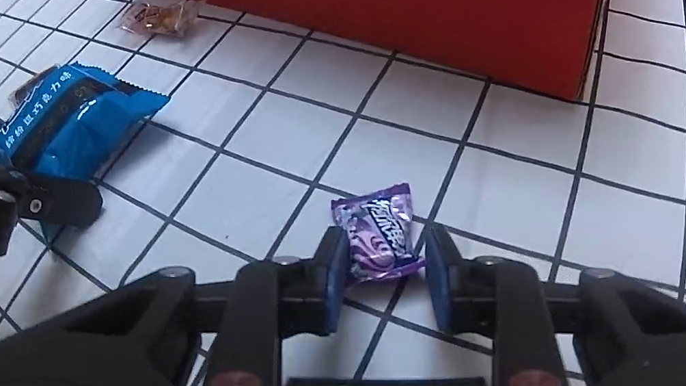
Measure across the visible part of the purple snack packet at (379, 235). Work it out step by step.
True size: about 2.9 cm
Edges: (369, 193), (390, 279)
Apparent size = sqrt((390 - 369)^2 + (279 - 193)^2) = 89 px
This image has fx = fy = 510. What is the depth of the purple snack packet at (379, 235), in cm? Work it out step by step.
Distance = focal length * true size / apparent size = 510 * 2.9 / 89 = 16.6 cm
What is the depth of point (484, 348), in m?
0.148
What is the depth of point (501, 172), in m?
0.194
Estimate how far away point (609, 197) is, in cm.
18.0
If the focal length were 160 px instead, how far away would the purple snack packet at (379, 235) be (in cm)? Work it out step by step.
Distance = focal length * true size / apparent size = 160 * 2.9 / 89 = 5.2 cm
